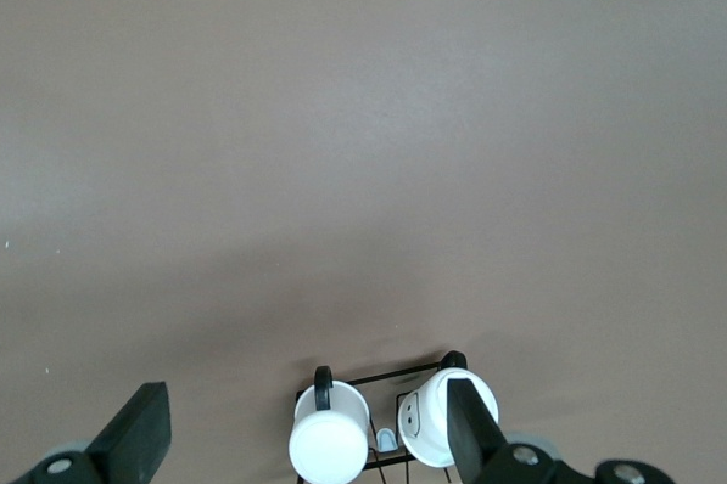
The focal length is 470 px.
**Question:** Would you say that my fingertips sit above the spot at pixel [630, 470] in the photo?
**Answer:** Yes

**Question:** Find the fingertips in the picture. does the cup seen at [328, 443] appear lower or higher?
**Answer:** Lower

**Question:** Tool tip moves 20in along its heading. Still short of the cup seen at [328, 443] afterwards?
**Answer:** No

